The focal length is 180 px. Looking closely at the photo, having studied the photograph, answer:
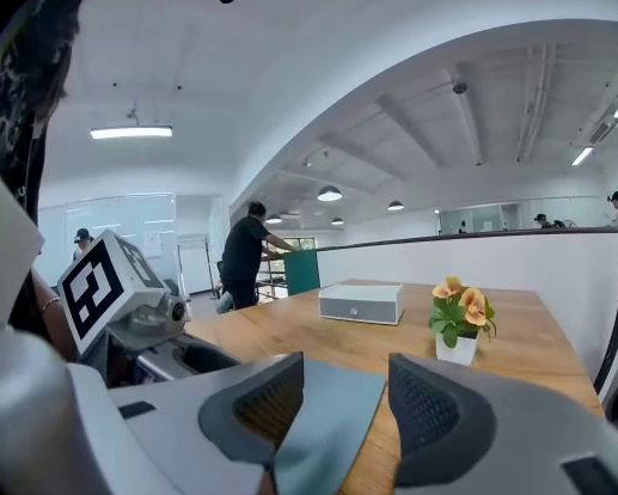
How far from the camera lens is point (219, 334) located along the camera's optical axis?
49.3cm

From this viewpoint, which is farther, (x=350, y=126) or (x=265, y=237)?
(x=350, y=126)

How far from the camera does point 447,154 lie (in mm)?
3761

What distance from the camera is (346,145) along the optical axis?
381.3cm

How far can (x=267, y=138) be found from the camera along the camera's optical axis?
2.315m

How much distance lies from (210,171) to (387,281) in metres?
3.961

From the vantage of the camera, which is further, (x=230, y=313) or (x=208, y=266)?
(x=208, y=266)

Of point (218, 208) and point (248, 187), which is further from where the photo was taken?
point (218, 208)

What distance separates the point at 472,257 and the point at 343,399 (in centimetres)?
79.8

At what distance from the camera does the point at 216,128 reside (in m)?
3.069

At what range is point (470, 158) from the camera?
140.11 inches

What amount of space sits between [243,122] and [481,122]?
15.587 ft

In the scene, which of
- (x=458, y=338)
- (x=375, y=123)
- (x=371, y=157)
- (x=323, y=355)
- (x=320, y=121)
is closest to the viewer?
(x=458, y=338)

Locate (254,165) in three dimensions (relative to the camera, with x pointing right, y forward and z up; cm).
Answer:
(-86.8, 271.5, 126.2)

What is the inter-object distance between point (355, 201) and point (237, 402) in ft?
21.566

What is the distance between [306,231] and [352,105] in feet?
15.899

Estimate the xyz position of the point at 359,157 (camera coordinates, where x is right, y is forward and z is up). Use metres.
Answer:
(1.185, 4.195, 2.282)

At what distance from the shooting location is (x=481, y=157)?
330.0cm

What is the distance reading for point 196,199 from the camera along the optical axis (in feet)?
11.843

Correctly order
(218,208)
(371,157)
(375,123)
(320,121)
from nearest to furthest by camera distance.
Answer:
(320,121)
(375,123)
(218,208)
(371,157)

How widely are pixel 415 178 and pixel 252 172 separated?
4.874 m

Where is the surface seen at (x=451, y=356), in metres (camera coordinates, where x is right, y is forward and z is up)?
(0.217, 0.197, -0.170)

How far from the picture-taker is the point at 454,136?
10.040 feet
